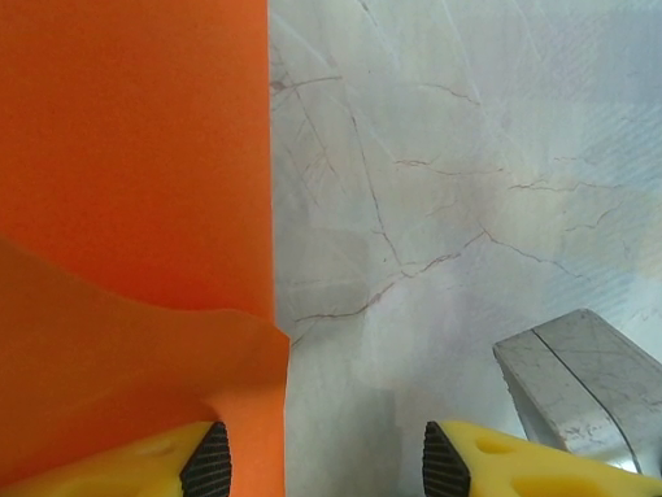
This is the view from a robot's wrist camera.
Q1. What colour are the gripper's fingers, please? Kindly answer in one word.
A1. Yellow

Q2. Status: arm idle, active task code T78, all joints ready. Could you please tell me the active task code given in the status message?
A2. The active task code is T78.

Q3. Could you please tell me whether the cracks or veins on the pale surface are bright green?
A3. No, they are brownish.

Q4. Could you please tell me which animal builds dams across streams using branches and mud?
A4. Beavers build dams across streams using branches and mud.

Q5. Roughly how far is point (187, 338) from the grey reflective block at (587, 382) in the actual scene? Roughly is fine.
A5. 71 millimeters

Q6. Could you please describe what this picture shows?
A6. A close view from a gripper with yellow fingers shows an orange sheet and a grey, metallic-looking block on a pale surface with thin brownish lines.

Q7. Compute the depth of point (184, 467) in camera coordinates. Roughly is fine.
A7. 70 millimeters

Q8. Which is the more faraway one, the grey reflective block at (587, 382) or point (658, 175)?
A8. point (658, 175)

